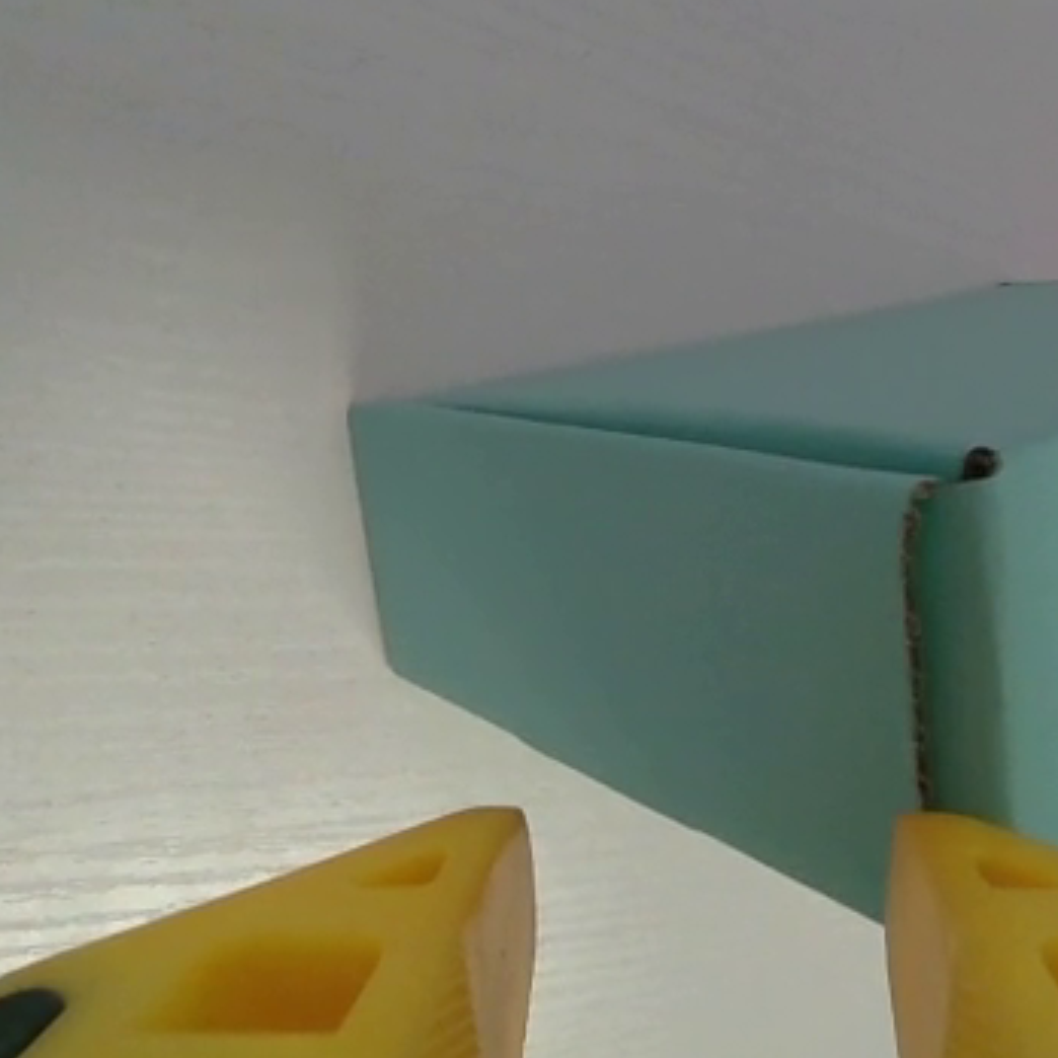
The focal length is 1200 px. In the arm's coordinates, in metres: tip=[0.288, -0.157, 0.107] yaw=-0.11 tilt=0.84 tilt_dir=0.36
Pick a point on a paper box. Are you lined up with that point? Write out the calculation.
Paper box: pixel (965, 548)
Spot straight below the gripper: (258, 632)
Gap right in the picture: about 0.011 m
Gap up in the picture: about 0.025 m
Picture right, in the arm's axes = (cos(yaw), sin(yaw)) = (cos(-0.11), sin(-0.11)) = (0.994, -0.110)
Picture up, in the arm's axes = (-sin(yaw), cos(yaw)) = (0.110, 0.994)
Move = gap right * picture right + gap up * picture up = 0.011 * (0.994, -0.110) + 0.025 * (0.110, 0.994) = (0.014, 0.024) m
Goal = tip + move = (0.288, -0.157) + (0.014, 0.024) = (0.302, -0.133) m
Length of the move = sqrt(0.014^2 + 0.024^2) = 0.028 m
Lined up (within 0.02 m)? 0.028 >= 0.02, so no
